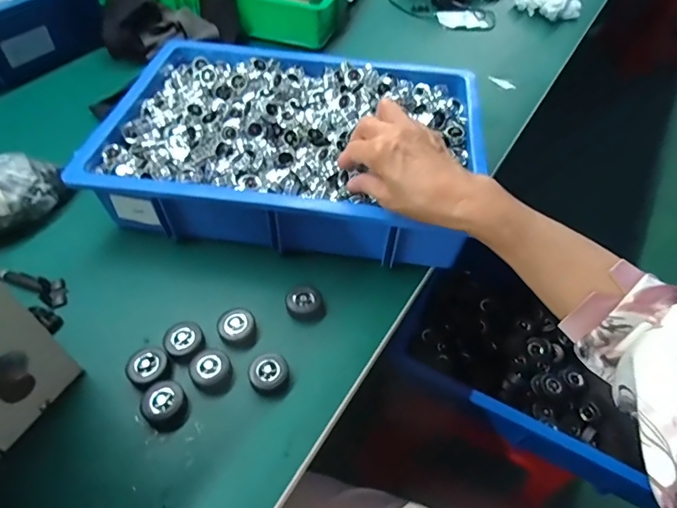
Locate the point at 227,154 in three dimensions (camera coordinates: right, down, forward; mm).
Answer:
(-129, -115, 507)

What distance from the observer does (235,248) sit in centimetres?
51.1

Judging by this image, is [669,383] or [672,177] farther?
[672,177]

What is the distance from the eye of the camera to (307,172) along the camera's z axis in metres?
0.48

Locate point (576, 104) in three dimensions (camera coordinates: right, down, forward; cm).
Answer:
(99.8, -62.6, 183.0)

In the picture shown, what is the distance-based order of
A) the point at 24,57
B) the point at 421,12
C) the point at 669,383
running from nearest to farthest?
1. the point at 669,383
2. the point at 24,57
3. the point at 421,12

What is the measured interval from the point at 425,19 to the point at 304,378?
793 mm

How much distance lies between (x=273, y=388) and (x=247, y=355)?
0.147ft

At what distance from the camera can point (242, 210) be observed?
45.6cm

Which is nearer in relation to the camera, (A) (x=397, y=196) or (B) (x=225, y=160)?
(A) (x=397, y=196)

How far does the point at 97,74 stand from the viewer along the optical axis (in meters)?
0.76

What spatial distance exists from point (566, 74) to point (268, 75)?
1.73 meters

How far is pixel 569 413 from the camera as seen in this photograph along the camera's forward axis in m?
0.67

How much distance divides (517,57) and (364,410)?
31.82 inches

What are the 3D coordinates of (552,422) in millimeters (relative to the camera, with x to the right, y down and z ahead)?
(316, 249, 646)

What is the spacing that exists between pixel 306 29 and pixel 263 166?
0.42 m

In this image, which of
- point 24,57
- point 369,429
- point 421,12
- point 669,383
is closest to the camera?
point 669,383

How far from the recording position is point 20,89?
0.71 m

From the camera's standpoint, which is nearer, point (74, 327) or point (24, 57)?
point (74, 327)

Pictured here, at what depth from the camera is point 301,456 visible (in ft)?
1.24

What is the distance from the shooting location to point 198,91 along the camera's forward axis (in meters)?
0.54

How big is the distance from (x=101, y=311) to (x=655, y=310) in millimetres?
523

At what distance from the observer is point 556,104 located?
1796 mm
